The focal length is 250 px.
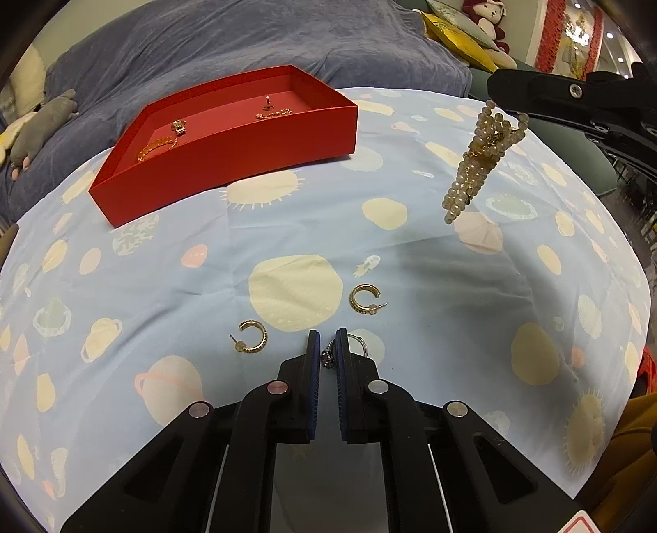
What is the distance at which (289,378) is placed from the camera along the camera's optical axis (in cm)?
8.7

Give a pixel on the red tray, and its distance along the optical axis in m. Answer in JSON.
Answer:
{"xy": [230, 168], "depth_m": 0.183}

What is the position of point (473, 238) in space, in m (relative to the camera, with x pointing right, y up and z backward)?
(0.111, 0.029, -0.173)

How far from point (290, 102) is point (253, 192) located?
8.21 inches

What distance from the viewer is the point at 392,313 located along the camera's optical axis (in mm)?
138

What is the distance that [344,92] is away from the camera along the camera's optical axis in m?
0.352

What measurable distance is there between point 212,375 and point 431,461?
10.9 cm

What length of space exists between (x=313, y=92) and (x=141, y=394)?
33.8 cm

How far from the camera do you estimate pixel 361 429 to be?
0.212 ft

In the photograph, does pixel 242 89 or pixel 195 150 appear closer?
pixel 195 150

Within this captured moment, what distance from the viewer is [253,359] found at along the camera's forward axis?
0.121m

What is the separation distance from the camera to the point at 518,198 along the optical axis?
0.695ft

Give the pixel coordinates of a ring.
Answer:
(329, 354)

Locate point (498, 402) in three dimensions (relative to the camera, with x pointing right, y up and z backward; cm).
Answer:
(9.6, -7.2, -10.8)

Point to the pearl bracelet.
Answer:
(478, 158)

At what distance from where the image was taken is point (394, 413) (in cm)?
6.6

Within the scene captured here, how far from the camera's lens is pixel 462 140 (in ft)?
0.883

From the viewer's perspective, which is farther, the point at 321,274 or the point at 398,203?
the point at 398,203

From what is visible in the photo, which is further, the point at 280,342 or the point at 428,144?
the point at 428,144

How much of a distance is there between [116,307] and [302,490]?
161 millimetres
